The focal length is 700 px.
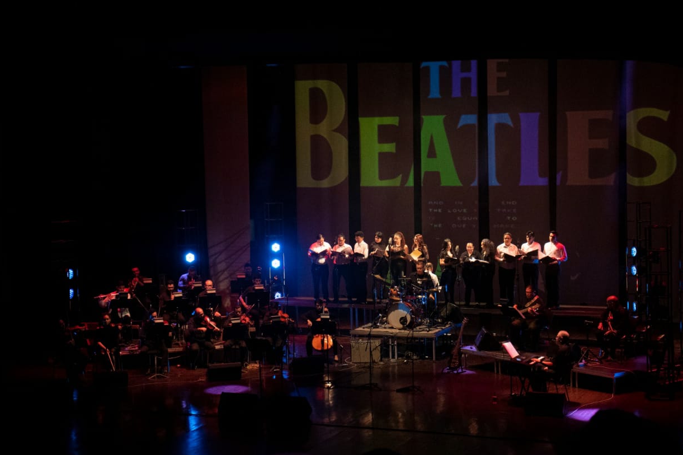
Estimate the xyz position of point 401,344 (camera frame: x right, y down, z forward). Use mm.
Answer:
(1348, 2635, 15891)

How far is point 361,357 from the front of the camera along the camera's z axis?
49.1 feet

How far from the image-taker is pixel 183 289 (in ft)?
55.8

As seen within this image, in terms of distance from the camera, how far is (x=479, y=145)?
19.2 meters

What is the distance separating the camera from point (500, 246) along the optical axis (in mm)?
16833

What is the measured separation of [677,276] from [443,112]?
24.2ft

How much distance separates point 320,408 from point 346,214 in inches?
340

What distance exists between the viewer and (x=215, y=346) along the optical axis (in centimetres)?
1518

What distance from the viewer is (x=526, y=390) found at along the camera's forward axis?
11673 mm

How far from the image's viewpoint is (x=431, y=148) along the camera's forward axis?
19.4 metres

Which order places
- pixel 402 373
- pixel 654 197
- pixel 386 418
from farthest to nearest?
pixel 654 197
pixel 402 373
pixel 386 418

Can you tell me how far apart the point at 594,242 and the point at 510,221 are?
2.18 metres

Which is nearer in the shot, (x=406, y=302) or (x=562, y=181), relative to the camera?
(x=406, y=302)

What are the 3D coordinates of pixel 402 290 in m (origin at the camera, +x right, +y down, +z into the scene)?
(1.34, 1.38, 15.56)

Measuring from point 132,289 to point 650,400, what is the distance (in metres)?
11.1

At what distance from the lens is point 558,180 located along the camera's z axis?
1867cm

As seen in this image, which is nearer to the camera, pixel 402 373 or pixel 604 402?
pixel 604 402

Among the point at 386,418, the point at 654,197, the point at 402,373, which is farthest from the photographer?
the point at 654,197

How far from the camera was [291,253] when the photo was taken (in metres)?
19.6

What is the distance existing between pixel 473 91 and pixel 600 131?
11.4 ft

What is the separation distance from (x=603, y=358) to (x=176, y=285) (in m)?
11.0

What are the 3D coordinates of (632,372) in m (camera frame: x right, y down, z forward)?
(5.19, 2.58, 12.59)
